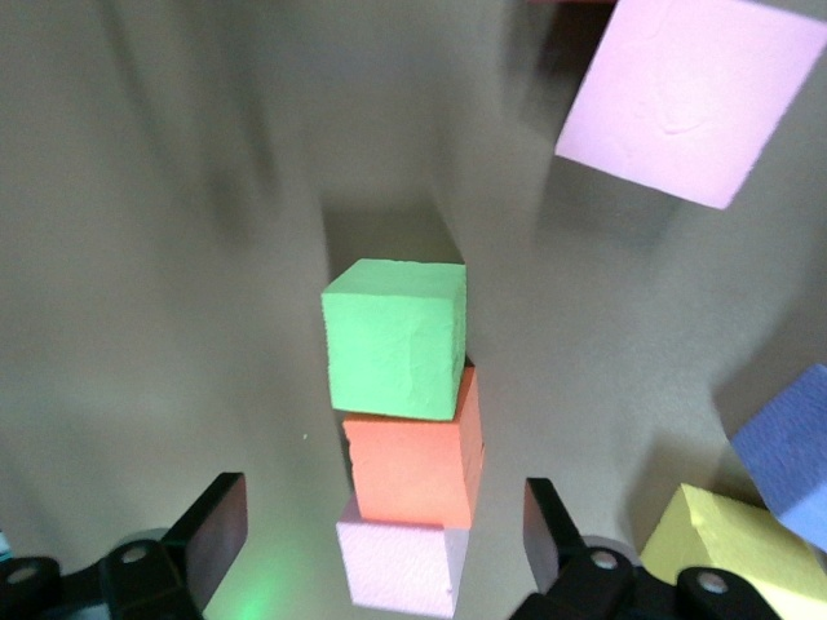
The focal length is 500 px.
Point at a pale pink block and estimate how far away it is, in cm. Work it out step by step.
Location: (693, 80)
Opposite edges: (595, 55), (778, 120)
Size in the image = √((778 - 595)² + (120 - 55)²) = 194 px
Real size ≈ 6.3 cm
Distance = focal length · real size / size in the image = 500 · 6.3 / 194 = 16.2 cm
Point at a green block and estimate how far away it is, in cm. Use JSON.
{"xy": [394, 315], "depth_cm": 22.0}
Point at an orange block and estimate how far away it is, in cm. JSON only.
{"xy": [418, 468], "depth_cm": 24.7}
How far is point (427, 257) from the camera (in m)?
0.269
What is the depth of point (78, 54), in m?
0.273
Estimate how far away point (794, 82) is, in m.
0.157
